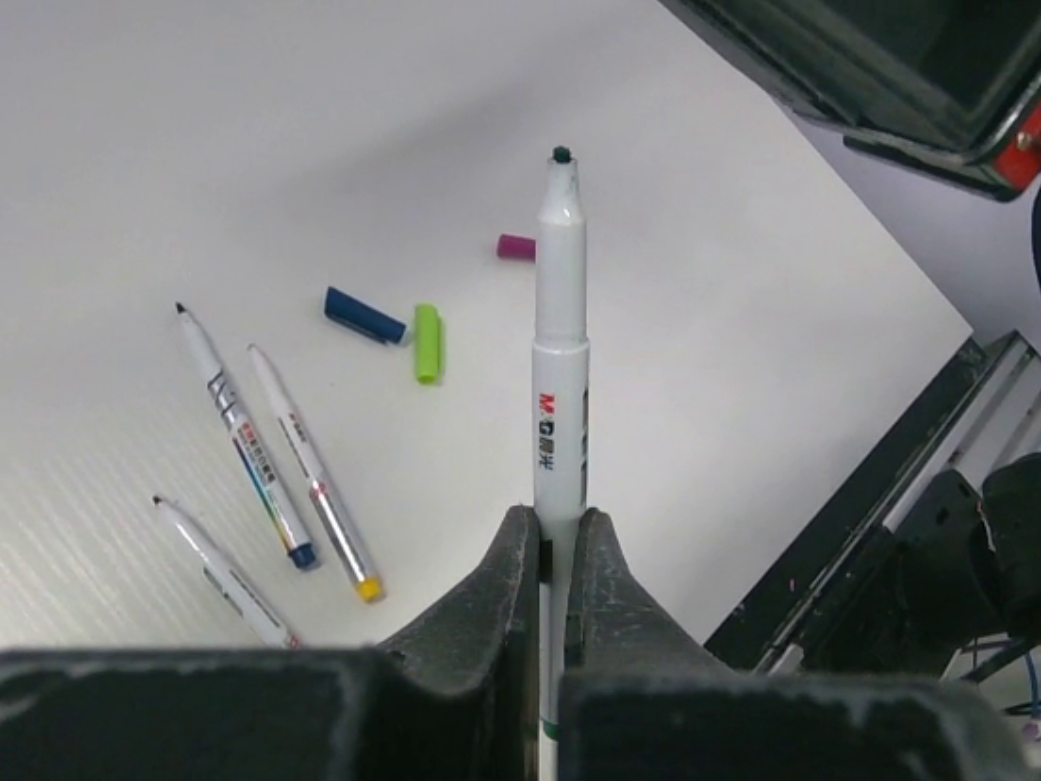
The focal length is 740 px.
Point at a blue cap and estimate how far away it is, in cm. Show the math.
Position in the image: (346, 310)
Edges: (324, 300), (400, 338)
Size in the image = √((400 − 324)² + (338 − 300)²) = 85 px
Physical size ≈ 4.0 cm
Depth = focal length × physical size / size in the image = 740 × 4.0 / 85 = 34.8 cm
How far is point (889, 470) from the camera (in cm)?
49.4
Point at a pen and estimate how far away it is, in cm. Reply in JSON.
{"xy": [232, 414], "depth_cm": 32.0}
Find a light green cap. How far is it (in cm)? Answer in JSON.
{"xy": [430, 342], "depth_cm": 37.4}
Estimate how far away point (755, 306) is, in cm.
50.1
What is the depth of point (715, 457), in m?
0.434
